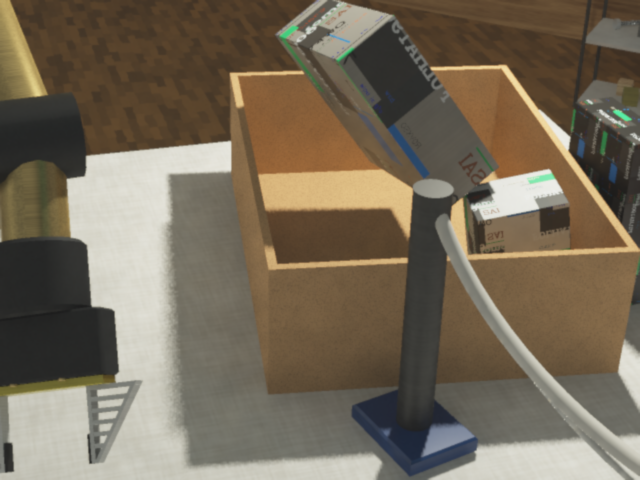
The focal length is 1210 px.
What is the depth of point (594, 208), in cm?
105.1
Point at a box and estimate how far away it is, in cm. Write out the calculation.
Position in the image: (517, 215)
Opposite edges: (464, 217), (569, 208)
Size in the image = sqrt((569 - 464)^2 + (217 - 208)^2) = 105 px
Real size: about 9.1 cm
Distance from the camera = focal length * real size / size in the image = 1210 * 9.1 / 105 = 104.9 cm
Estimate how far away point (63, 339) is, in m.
0.76
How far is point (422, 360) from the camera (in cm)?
90.0
